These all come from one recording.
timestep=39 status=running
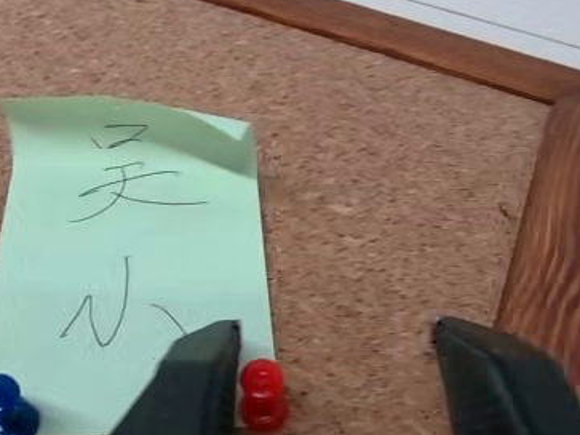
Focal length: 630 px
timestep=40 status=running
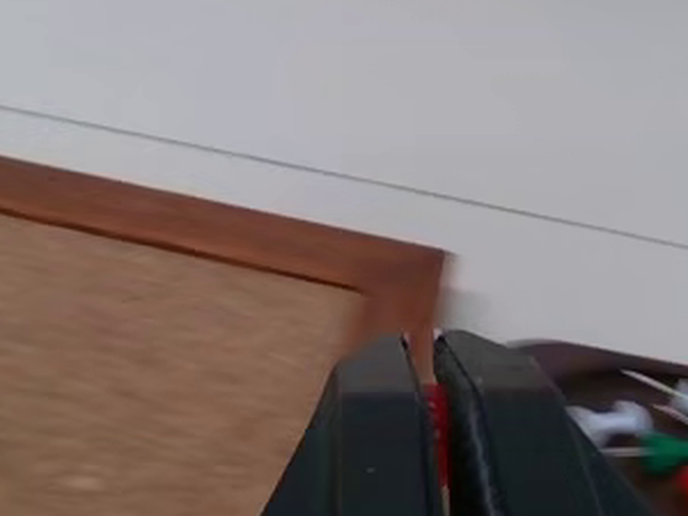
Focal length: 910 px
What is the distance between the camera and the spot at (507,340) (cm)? approx. 21.2 centimeters
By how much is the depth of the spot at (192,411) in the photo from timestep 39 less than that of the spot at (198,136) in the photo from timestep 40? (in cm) 18.7 centimeters
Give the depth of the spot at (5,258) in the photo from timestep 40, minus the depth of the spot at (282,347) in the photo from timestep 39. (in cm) 8.4 centimeters
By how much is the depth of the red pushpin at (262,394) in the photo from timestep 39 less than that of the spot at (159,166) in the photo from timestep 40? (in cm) 15.2 centimeters
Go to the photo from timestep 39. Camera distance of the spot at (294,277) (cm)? approx. 12.2 centimeters
